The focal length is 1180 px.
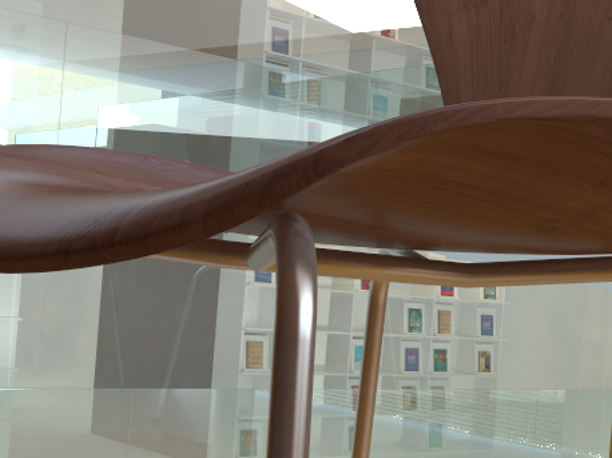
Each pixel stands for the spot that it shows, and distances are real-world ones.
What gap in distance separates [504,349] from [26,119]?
90 centimetres

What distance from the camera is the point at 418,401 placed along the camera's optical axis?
5.75ft

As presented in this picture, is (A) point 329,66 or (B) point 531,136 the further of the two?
(A) point 329,66

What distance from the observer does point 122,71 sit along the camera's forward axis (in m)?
1.40

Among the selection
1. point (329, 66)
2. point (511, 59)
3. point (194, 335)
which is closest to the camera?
point (511, 59)

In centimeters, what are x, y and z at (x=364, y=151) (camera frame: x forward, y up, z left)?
(34, 2, -2)

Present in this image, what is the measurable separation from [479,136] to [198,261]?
20cm

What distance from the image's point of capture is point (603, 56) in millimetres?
624

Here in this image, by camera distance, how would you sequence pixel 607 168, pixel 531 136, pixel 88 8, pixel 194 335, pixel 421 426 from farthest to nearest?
1. pixel 421 426
2. pixel 194 335
3. pixel 88 8
4. pixel 607 168
5. pixel 531 136

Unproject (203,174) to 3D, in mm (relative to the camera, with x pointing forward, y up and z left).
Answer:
(707, 32, 60)

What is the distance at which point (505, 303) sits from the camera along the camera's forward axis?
1.89 metres

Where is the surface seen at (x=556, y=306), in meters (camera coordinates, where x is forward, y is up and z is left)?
(1.98, -0.13, -0.42)

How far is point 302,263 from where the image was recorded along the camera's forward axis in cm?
34

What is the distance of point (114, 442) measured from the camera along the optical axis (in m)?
1.40

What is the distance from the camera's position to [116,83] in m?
1.39

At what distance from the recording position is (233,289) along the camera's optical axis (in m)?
1.51

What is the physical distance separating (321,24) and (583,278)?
1.10m

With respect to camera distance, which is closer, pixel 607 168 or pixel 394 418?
pixel 607 168

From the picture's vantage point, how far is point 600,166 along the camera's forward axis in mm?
384

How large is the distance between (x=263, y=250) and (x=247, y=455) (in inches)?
45.4

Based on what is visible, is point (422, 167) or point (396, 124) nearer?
point (396, 124)

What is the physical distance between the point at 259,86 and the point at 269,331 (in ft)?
1.04

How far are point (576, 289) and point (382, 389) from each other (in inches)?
19.5
